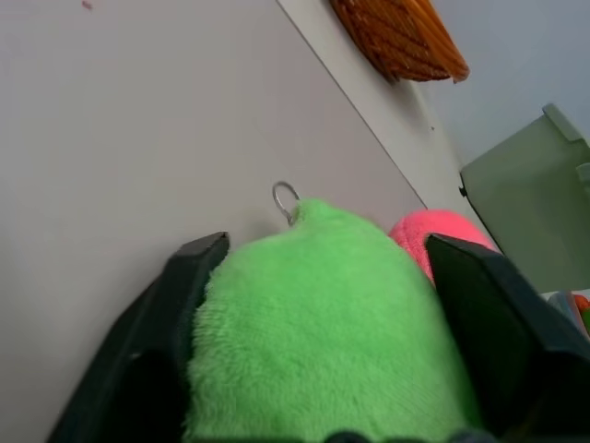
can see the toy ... Yes.
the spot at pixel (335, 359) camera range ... 6.3 cm.
